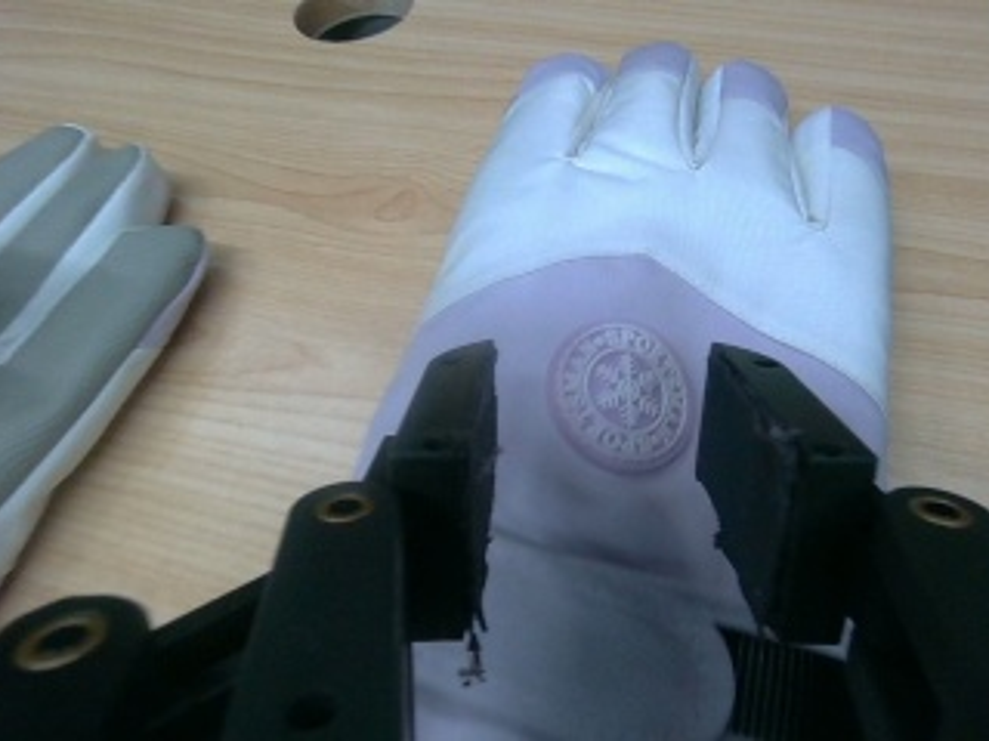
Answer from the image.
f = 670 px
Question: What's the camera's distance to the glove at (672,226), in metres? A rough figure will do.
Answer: 0.15 metres

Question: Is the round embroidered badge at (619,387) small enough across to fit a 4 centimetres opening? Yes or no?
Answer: yes

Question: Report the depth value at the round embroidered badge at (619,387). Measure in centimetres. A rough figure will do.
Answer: 13 centimetres

